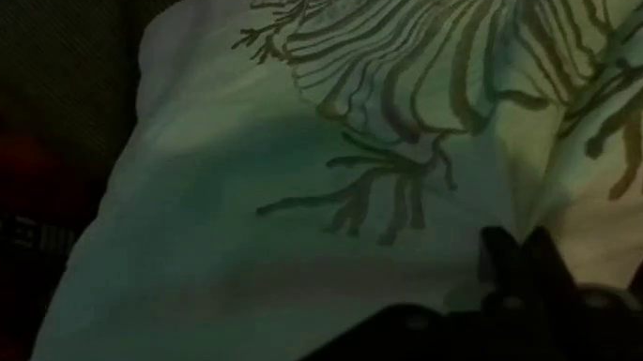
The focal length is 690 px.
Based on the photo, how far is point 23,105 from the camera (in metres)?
0.687

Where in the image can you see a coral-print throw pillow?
(447, 133)

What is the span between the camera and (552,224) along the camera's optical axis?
151 mm

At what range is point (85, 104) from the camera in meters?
0.693

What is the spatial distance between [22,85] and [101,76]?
0.239ft

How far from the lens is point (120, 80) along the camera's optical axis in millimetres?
680

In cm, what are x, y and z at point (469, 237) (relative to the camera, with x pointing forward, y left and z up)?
(15.3, -3.4, -1.3)

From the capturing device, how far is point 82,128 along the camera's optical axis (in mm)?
706

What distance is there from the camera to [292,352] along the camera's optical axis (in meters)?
0.159

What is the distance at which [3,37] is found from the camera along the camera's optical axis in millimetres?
668

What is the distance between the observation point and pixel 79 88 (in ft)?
2.248

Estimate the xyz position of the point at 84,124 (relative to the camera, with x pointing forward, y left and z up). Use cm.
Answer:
(70.4, 22.9, 5.5)
